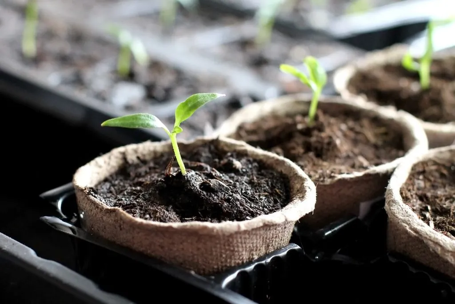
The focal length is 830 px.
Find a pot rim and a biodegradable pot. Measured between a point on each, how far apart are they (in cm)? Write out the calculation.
Pot rim: at (227, 227), depth ≈ 26.1 cm
Biodegradable pot: at (193, 234), depth ≈ 26.1 cm
Offset across the image ≈ 1.1 cm
Depth offset = 26.1 − 26.1 = 0.0 cm
Straight-line distance = √(offset across the image² + depth offset²) = √(1.1² + 0.0²) = 1.1 cm
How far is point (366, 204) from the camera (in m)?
0.321
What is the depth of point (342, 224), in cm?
30.8
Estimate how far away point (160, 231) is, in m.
0.262
